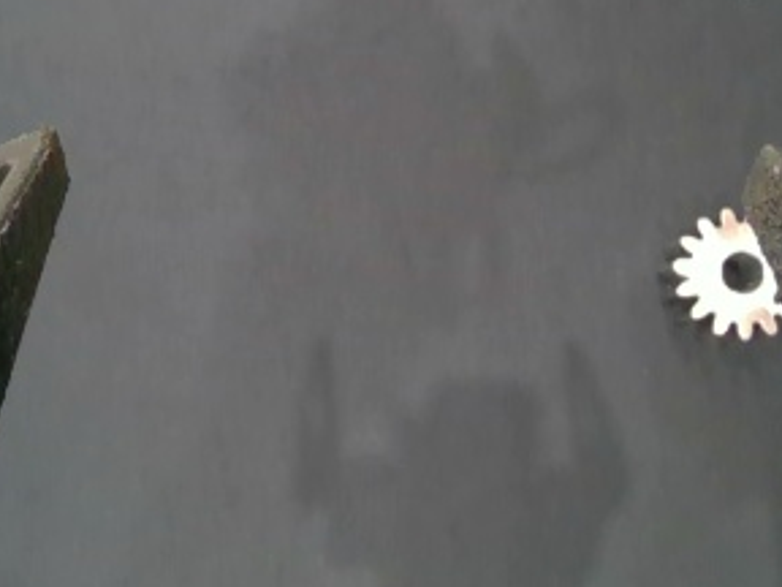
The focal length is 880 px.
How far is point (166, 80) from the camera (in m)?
0.418
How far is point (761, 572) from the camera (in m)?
0.344
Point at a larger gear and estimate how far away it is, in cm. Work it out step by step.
Position in the image: (729, 289)
Opposite edges: (698, 226), (749, 337)
Size in the image = sqrt((749 - 698)^2 + (337 - 226)^2) = 122 px
True size ≈ 4.7 cm
Depth = focal length * true size / size in the image = 880 * 4.7 / 122 = 33.9 cm
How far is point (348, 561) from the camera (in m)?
0.368
